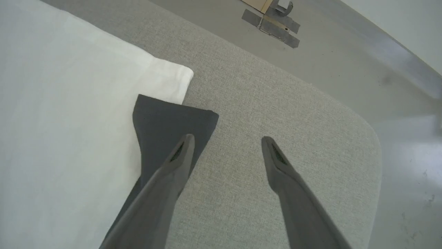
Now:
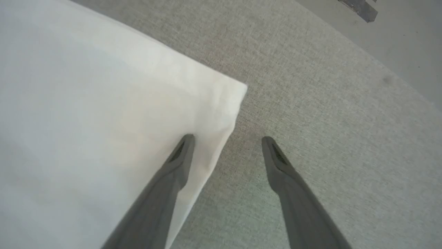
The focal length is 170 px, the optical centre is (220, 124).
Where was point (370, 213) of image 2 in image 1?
[258, 131]
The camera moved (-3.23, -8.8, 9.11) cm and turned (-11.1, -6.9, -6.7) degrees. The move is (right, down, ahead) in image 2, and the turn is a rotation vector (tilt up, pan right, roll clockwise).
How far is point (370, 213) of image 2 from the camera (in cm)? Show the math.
Same point in image 1: (258, 131)
Lens distortion: too large to triangulate
Estimated depth ~ 11.7 cm
